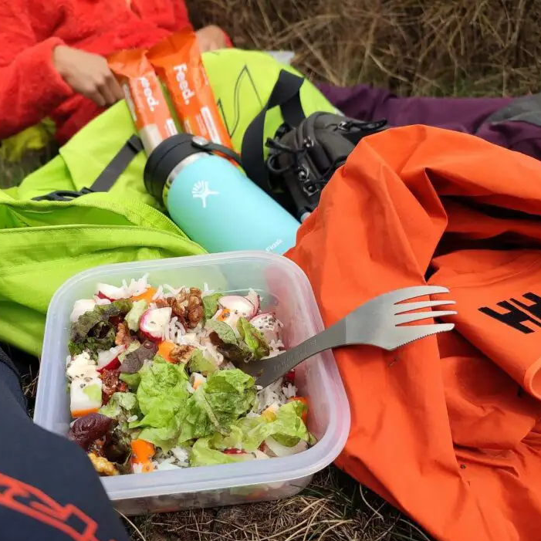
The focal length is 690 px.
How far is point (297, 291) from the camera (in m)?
0.488
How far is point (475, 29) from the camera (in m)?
0.828
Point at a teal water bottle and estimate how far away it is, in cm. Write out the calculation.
Pixel: (217, 198)
Opposite edges: (153, 153), (288, 249)
Size in the image = √((288 - 153)² + (249 - 153)²) = 166 px
True size ≈ 13.8 cm
Depth = focal length × true size / size in the image = 690 × 13.8 / 166 = 57.4 cm
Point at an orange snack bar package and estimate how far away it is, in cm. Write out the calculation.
Pixel: (190, 86)
Opposite edges: (167, 38), (214, 142)
Size in the image = √((214 - 167)² + (142 - 38)²) = 114 px
True size ≈ 10.8 cm
Depth = focal length × true size / size in the image = 690 × 10.8 / 114 = 65.4 cm
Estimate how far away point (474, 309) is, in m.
0.441
